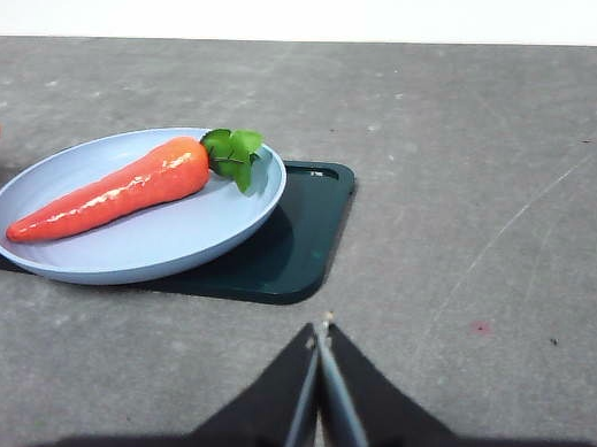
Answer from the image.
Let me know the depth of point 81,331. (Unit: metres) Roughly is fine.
0.30 metres.

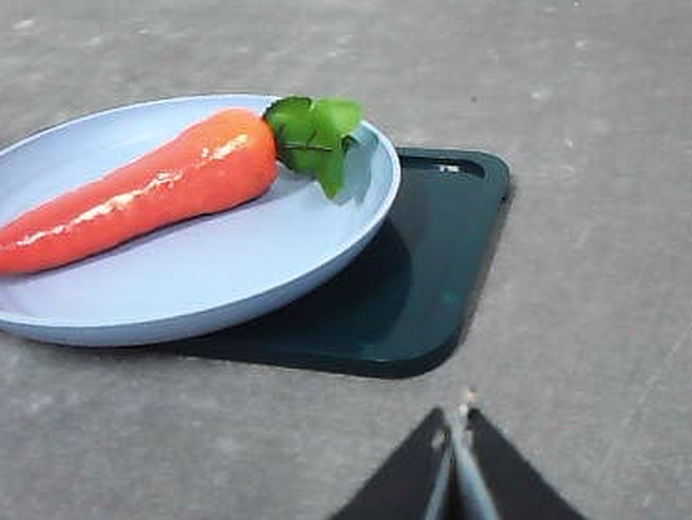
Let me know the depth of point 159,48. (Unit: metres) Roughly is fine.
0.61 metres.

